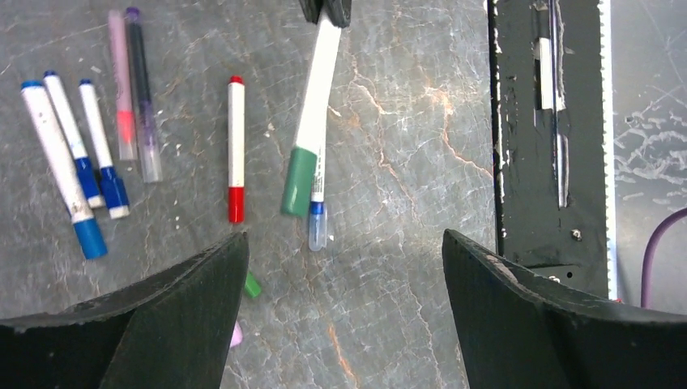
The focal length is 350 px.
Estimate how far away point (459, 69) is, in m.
0.331
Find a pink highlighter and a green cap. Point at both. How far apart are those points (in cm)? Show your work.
Pink highlighter: pixel (115, 18), depth ≈ 28.2 cm
Green cap: pixel (304, 158), depth ≈ 15.5 cm
Offset across the image ≈ 21.2 cm
Depth offset = 28.2 - 15.5 = 12.7 cm
Total distance = √(offset across the image² + depth offset²) = √(21.2² + 12.7²) = 24.7 cm
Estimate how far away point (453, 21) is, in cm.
32.9
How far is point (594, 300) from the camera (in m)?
0.079
